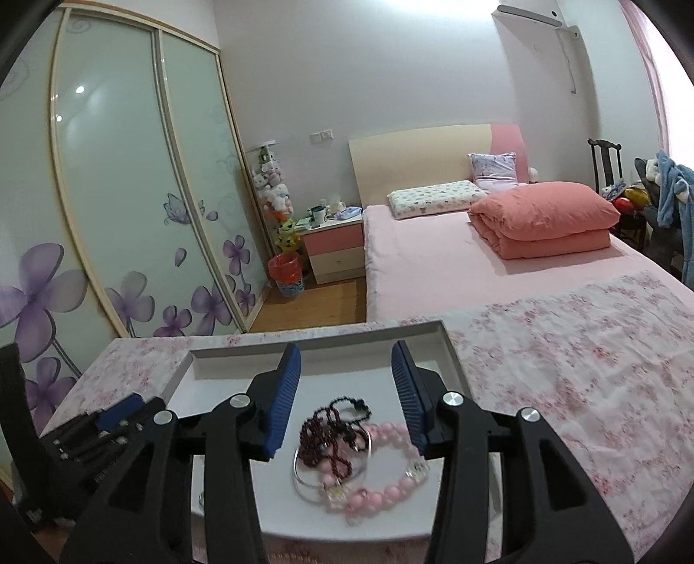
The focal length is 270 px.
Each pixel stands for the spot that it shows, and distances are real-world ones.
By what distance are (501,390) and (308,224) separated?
1.91 m

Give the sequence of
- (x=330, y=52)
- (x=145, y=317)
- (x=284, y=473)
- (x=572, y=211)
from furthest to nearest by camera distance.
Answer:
(x=330, y=52) → (x=145, y=317) → (x=572, y=211) → (x=284, y=473)

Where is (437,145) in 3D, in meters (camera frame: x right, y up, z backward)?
(0.710, 1.056, -1.809)

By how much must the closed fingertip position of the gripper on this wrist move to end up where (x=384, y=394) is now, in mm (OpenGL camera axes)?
(36, -73, -113)

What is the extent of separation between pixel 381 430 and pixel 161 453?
18.7 cm

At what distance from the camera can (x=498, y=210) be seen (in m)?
0.98

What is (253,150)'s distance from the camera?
1881mm

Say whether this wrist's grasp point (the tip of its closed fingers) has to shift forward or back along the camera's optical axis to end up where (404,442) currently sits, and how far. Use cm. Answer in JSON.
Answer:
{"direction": "forward", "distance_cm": 5.9}

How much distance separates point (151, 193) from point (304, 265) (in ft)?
4.42

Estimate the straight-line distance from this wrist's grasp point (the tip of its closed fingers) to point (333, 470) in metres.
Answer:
0.12

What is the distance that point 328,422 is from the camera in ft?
0.70

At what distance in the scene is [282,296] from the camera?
2.08 meters

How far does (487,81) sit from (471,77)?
15.2 centimetres

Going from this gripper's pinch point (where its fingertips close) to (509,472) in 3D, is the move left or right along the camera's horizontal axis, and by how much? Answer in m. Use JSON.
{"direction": "right", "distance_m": 0.046}

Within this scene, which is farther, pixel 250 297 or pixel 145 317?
pixel 250 297

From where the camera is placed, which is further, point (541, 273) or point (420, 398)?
point (541, 273)

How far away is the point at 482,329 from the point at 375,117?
6.644 ft

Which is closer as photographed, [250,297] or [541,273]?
[541,273]

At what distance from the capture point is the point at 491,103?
1.62 m

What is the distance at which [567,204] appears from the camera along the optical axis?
819mm

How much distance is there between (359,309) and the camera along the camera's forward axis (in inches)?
67.05

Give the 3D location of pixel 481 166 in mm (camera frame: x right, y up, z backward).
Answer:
(1039, 884, -1738)

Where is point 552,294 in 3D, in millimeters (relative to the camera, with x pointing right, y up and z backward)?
(293, -18, -298)

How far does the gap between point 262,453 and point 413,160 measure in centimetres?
213.9

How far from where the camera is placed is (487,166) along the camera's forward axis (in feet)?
5.65

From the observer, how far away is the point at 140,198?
3.131ft

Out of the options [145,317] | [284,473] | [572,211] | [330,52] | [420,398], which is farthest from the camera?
[330,52]
